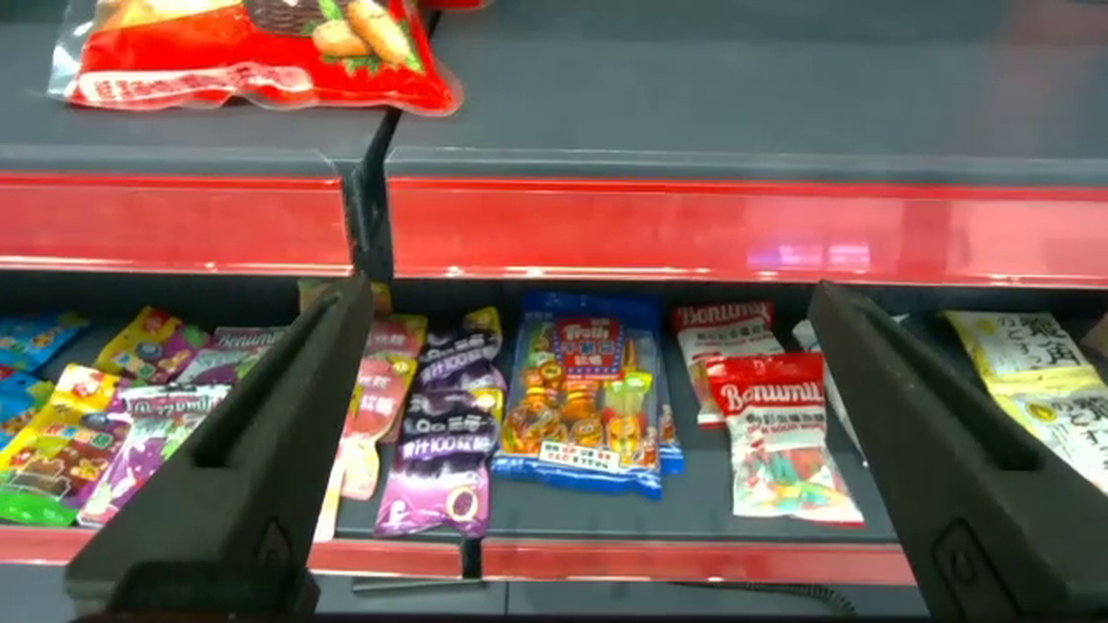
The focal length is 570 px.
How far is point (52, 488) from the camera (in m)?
0.486
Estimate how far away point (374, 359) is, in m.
0.535
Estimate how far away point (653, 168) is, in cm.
19.8
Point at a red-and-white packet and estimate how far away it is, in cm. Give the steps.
Location: (767, 386)
Edges: (767, 354), (798, 518)
Span in pixels = √((798 − 767)² + (518 − 354)²) = 167 px
True span ≈ 14.4 cm
Distance = focal length × true span ÷ span in pixels = 570 × 14.4 ÷ 167 = 49.1 cm
